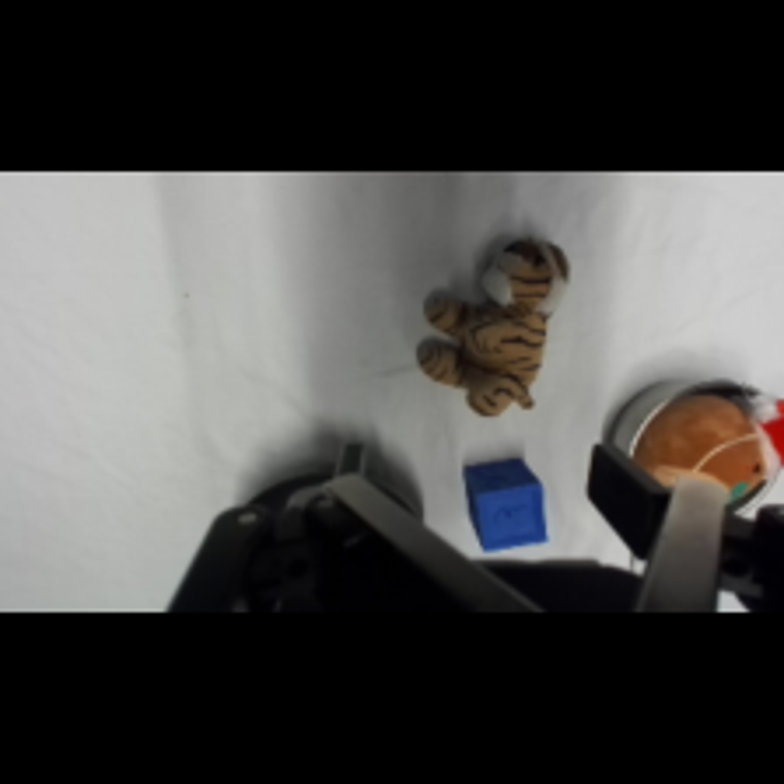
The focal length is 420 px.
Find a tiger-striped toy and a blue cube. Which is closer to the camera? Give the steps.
Tiger-striped toy: pixel (498, 355), depth ≈ 30.1 cm
Blue cube: pixel (505, 498), depth ≈ 34.7 cm
Comparison: 30.1 < 34.7
Closer: tiger-striped toy
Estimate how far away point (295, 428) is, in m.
0.374
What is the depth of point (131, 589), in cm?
40.9
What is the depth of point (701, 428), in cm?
31.5
